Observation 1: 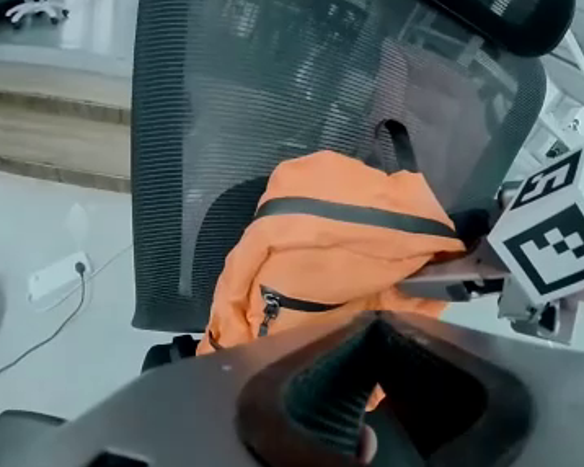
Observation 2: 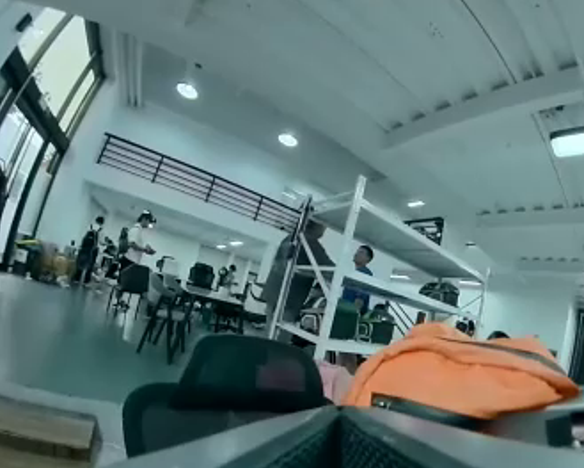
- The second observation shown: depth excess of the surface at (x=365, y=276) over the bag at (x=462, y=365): 50.9 inches
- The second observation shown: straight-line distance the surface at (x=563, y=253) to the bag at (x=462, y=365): 189.0 inches
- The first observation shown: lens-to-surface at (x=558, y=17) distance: 4.0 inches
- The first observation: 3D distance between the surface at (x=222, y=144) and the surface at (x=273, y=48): 3.9 inches
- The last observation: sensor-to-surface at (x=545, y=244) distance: 114.9 inches
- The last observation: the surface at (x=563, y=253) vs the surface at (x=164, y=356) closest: the surface at (x=164, y=356)
